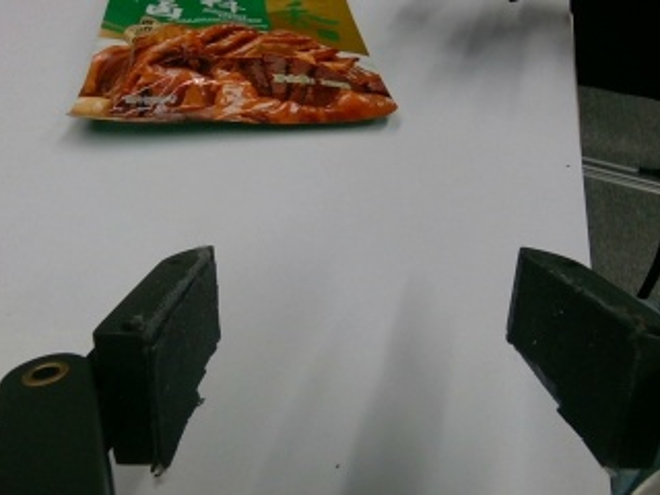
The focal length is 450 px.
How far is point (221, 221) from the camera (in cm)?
18.0
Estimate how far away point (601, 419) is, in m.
0.072
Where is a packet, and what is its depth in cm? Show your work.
Location: (205, 60)
Edge pixels: (91, 61), (370, 61)
Span in pixels = 370 - 91 = 279 px
True span ≈ 15.6 cm
Depth = focal length · true span / span in pixels = 450 · 15.6 / 279 = 25.2 cm
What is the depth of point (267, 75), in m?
0.238
